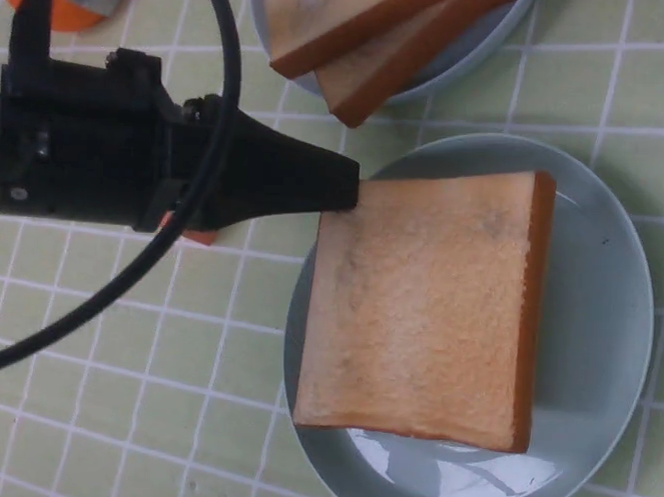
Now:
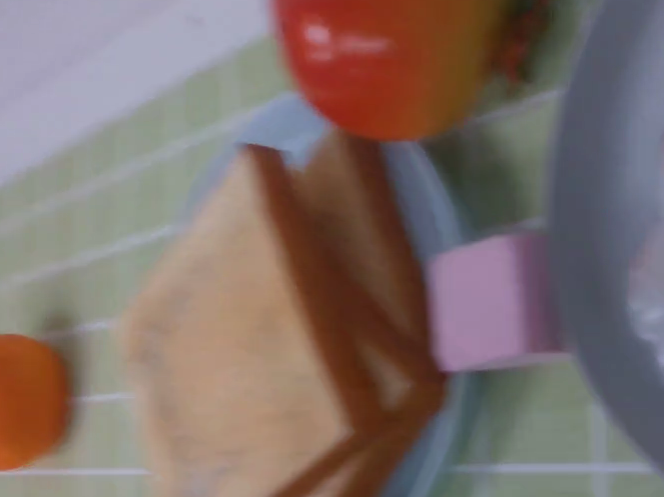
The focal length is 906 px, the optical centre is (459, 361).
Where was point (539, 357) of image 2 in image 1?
out of view
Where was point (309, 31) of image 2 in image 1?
out of view
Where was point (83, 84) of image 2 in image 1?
out of view
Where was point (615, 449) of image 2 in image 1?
[637, 35]
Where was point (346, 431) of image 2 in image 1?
out of view
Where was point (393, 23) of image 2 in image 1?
out of view
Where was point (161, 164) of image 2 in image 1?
out of view
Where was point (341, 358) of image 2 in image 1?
out of view
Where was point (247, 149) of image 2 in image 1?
out of view
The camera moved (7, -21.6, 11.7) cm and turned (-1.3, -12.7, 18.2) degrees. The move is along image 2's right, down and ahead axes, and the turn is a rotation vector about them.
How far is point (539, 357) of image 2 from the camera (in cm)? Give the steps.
Match in image 1: out of view, so can't triangulate
Estimated depth ≈ 27.0 cm
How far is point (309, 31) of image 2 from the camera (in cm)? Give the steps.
Match in image 1: out of view, so can't triangulate
Estimated depth ≈ 26.0 cm
